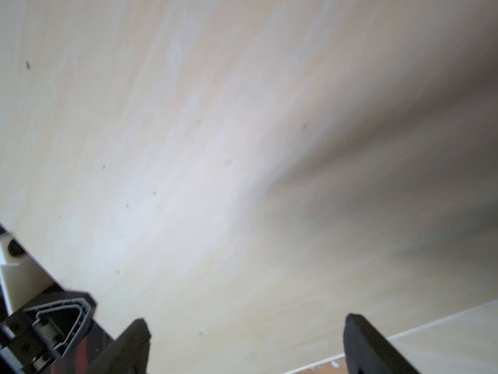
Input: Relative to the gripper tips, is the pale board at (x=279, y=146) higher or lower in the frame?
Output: The pale board at (x=279, y=146) is higher in the frame.
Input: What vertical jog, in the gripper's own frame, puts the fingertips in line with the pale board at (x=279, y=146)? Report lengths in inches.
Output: Go 1.9 in up.
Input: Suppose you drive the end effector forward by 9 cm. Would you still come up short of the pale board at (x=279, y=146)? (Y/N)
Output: N
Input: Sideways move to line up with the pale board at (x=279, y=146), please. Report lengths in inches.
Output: Around 0.6 in to the right.
